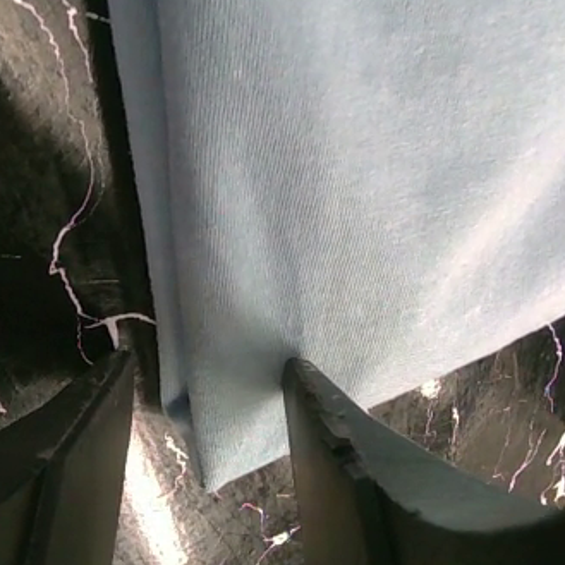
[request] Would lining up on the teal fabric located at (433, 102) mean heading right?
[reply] yes
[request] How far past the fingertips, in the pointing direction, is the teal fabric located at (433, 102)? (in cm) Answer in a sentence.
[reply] The along-axis distance from the fingertips to the teal fabric located at (433, 102) works out to 4.5cm.
